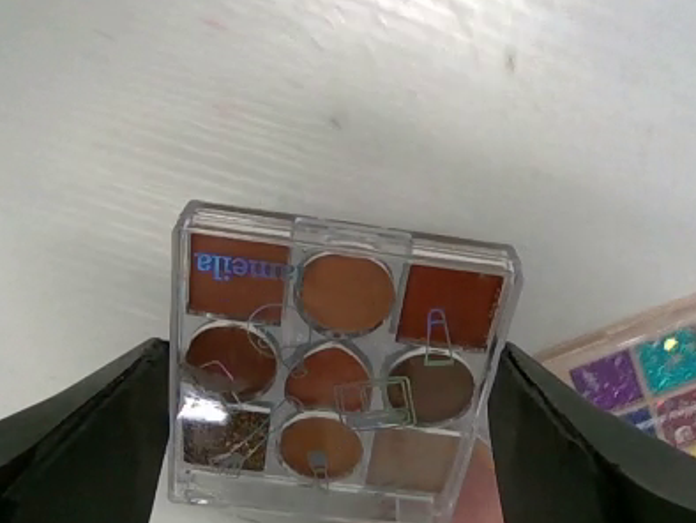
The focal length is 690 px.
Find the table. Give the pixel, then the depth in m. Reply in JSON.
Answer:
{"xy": [149, 59], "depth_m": 0.183}

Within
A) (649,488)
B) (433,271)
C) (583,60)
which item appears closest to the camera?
(649,488)

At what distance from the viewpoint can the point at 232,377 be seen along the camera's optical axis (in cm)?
14.3

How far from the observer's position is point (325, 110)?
0.605ft

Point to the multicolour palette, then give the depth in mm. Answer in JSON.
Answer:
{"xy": [688, 386], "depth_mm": 196}

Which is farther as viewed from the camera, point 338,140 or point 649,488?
point 338,140

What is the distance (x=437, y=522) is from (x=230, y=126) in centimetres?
11.3

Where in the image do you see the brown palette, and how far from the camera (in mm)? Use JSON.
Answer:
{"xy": [343, 370], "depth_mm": 142}

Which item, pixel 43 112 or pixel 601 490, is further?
pixel 43 112

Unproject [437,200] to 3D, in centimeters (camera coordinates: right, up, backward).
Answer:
(2.4, 1.7, -18.9)

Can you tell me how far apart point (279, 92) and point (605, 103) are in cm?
8.5

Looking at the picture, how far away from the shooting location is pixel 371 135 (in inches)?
7.29

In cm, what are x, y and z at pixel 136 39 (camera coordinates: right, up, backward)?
(-5.5, 5.8, -18.2)

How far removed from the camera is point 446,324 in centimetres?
13.7

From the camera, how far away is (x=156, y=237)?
19.6 centimetres

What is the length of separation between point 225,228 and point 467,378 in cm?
5.7

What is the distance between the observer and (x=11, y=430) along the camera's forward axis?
0.094m

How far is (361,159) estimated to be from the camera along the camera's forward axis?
18.7 cm

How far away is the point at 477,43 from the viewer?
178mm

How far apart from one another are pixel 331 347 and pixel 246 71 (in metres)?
0.083
